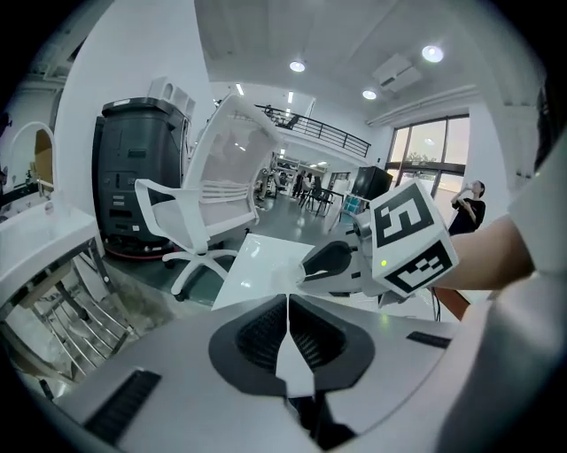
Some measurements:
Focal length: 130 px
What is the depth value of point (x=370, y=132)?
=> 4.65 meters.
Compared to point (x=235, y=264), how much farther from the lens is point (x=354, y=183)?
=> 1.68 meters.
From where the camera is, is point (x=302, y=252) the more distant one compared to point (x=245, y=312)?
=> Yep.
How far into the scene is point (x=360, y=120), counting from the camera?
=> 4.49 meters.
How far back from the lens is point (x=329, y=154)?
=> 5.10 meters.
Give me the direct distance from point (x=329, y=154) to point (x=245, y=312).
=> 6.25 meters.
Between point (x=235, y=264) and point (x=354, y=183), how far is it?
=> 2.25 meters.
